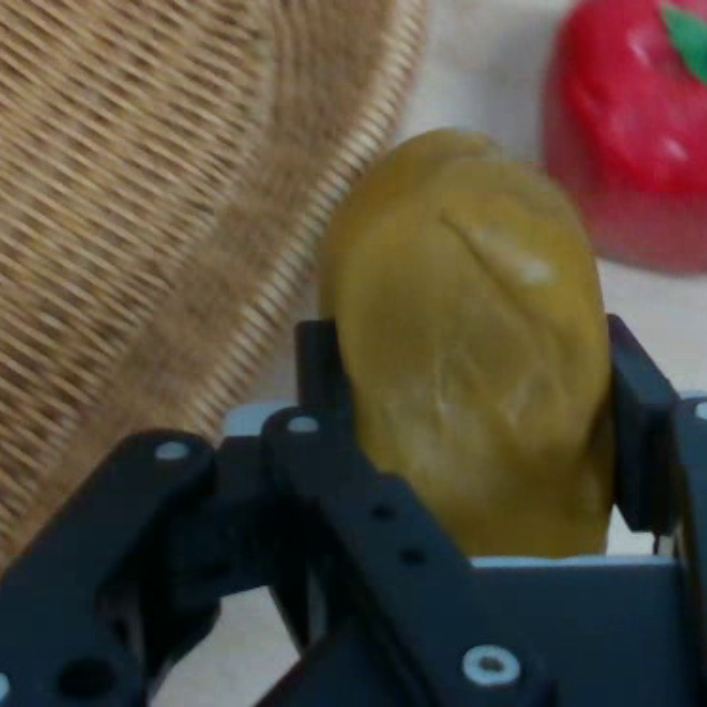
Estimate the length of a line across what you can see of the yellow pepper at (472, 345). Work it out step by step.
Real size ≈ 3.9 cm
Opposite edges: (341, 356), (607, 334)
Size in the image = √((607 − 341)² + (356 − 334)²) = 267 px
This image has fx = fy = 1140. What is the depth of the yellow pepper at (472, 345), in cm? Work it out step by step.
Depth = focal length × real size ÷ size in the image = 1140 × 3.9 ÷ 267 = 16.7 cm
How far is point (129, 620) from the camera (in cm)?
12.1
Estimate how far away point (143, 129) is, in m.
0.33
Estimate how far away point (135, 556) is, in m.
0.12
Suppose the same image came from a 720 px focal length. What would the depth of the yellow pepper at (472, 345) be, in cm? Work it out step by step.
Depth = focal length × real size ÷ size in the image = 720 × 3.9 ÷ 267 = 10.5 cm
